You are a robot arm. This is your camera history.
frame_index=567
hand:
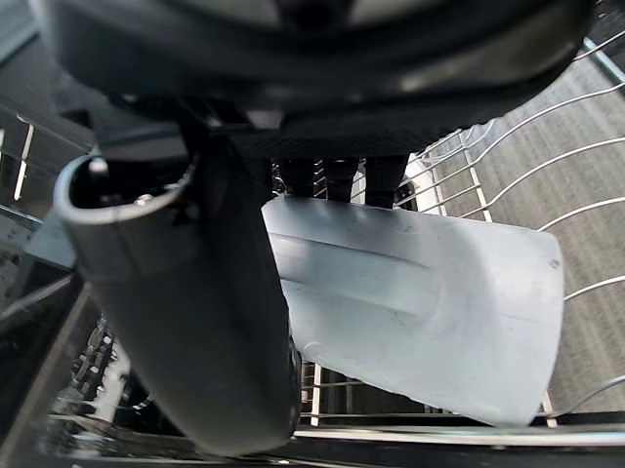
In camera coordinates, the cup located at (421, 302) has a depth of 10.0 centimeters.
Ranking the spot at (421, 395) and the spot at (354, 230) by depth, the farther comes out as the spot at (354, 230).
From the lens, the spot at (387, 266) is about 10.5 centimeters away.
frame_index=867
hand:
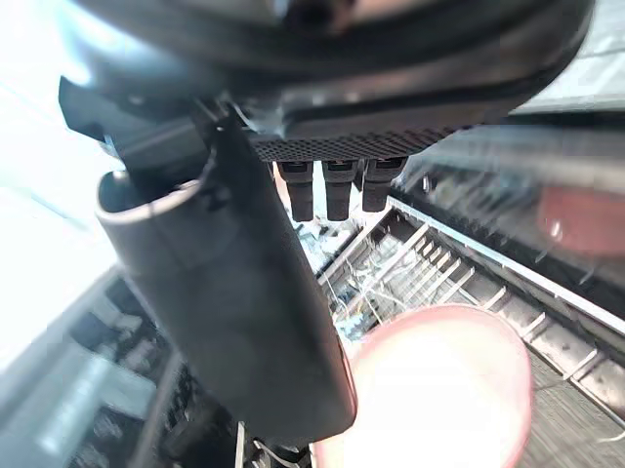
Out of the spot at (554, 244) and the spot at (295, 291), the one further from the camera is the spot at (554, 244).
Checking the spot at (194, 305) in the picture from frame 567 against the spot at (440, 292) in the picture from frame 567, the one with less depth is the spot at (194, 305) in the picture from frame 567.
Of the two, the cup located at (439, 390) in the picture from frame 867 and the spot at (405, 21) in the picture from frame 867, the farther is the cup located at (439, 390) in the picture from frame 867.
